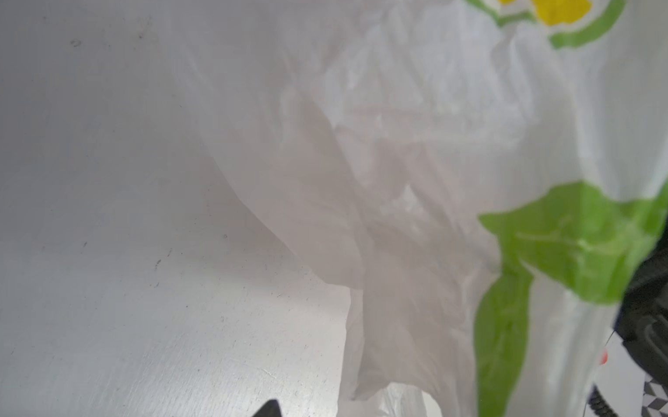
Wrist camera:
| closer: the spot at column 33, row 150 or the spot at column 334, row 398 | spot at column 33, row 150 |
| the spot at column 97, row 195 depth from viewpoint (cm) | 20.9 |
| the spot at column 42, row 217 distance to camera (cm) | 19.8 |
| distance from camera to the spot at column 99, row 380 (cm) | 19.5 |
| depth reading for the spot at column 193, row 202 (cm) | 22.8 |
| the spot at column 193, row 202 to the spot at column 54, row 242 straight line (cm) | 7.6 |
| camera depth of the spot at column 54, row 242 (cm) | 19.8 |
